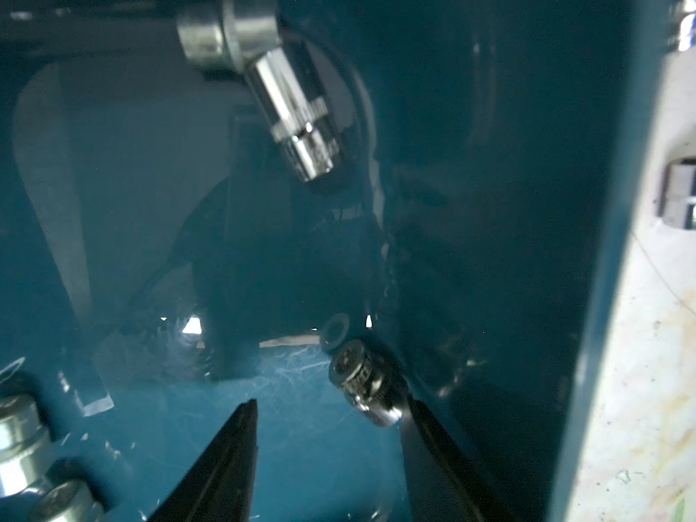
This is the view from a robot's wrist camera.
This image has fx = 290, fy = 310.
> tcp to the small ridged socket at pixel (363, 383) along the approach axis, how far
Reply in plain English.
For the fingertips to be even with the small ridged socket at pixel (363, 383), the arm must advance 12 mm.
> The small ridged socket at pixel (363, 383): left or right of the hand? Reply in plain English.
To bring the tool in line with the small ridged socket at pixel (363, 383), nudge it right.
